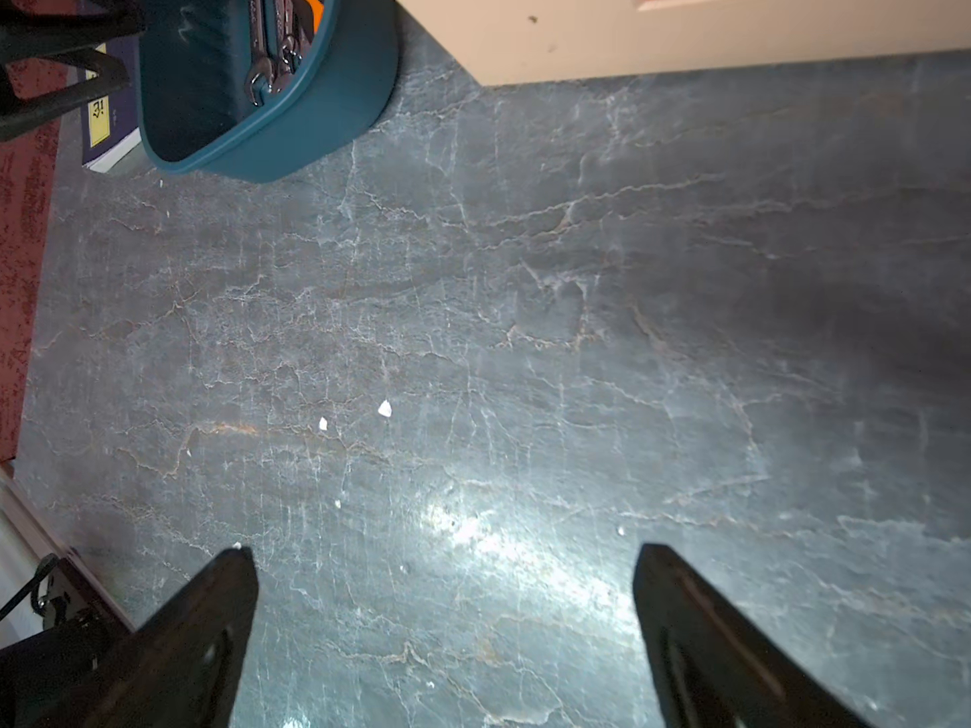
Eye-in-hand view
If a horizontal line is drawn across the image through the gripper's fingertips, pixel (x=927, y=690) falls below it.
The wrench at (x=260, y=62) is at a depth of 322 millimetres.
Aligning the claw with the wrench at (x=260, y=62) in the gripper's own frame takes 130 millimetres left and 98 millimetres up.
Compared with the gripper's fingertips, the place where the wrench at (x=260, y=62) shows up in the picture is higher.
